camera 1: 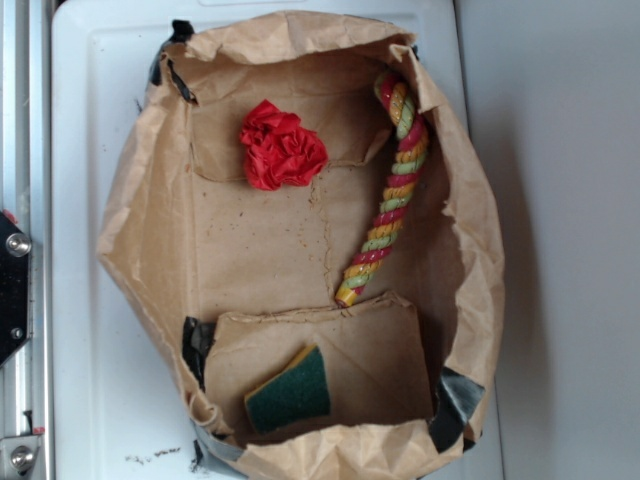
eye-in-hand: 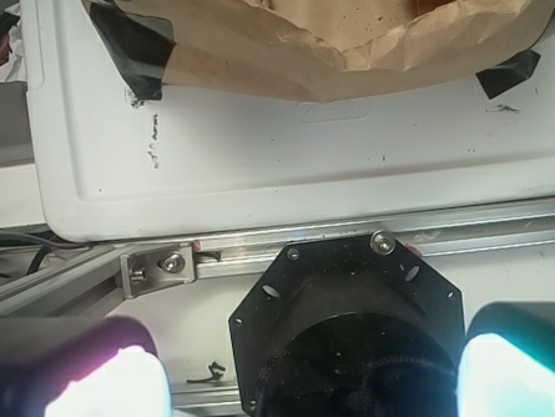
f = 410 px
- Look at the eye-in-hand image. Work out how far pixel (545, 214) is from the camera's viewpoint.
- ~290 millimeters
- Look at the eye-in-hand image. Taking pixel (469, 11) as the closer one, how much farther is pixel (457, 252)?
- ~158 millimeters
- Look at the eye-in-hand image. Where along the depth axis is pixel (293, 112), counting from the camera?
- ~302 millimeters
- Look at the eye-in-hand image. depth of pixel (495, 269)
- ~303 millimeters
